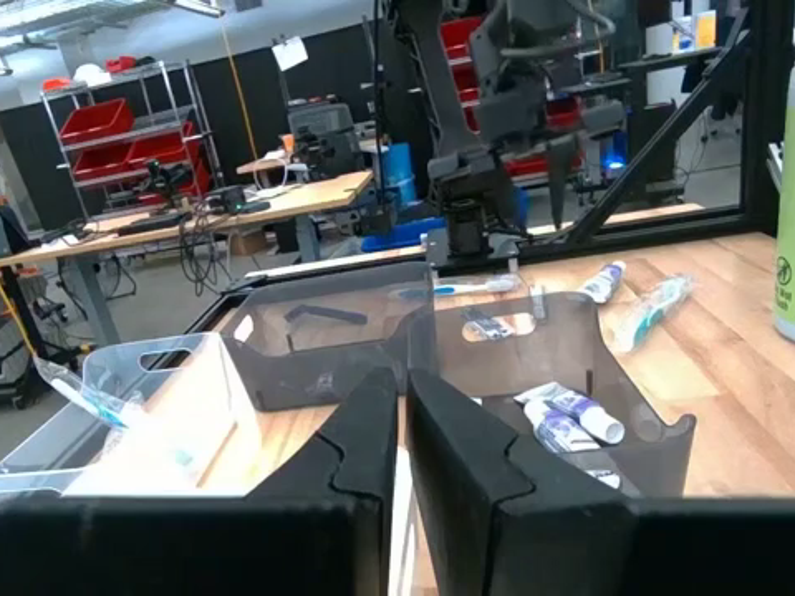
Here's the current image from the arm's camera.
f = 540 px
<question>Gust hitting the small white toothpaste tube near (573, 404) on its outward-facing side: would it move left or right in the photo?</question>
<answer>left</answer>
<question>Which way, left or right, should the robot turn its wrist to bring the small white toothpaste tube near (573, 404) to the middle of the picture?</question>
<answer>right</answer>
